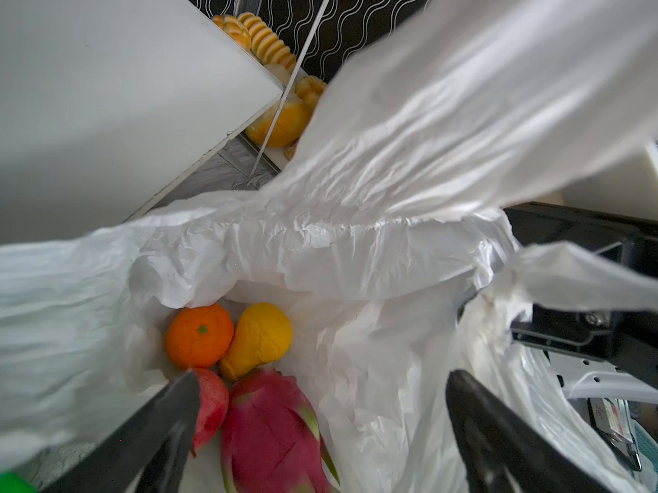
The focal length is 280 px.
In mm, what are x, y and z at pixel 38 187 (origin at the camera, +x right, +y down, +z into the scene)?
(-173, -32, 160)

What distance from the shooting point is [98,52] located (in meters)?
0.211

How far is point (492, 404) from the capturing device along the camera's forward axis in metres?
0.075

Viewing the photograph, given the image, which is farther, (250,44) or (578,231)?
(250,44)

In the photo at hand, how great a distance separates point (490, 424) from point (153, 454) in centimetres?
8.2

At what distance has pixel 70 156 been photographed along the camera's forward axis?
0.576ft

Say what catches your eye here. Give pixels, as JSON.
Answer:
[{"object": "yellow pear", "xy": [262, 337]}, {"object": "bag", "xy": [364, 256]}, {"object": "pink dragon fruit", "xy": [271, 430]}, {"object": "red fruit", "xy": [213, 406]}]

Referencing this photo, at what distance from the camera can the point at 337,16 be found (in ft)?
1.732

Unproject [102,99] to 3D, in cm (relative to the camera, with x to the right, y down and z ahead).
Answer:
(-17.0, -10.3, 19.9)

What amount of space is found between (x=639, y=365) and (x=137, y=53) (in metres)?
0.389

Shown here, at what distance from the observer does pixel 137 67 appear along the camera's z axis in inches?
8.79

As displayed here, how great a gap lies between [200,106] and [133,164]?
3.20 inches

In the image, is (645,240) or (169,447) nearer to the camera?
(169,447)

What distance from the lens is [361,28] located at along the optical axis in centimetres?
51.8

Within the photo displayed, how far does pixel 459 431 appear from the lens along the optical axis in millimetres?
95

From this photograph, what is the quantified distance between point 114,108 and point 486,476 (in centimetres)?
28.6

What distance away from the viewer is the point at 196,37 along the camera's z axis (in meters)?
0.269
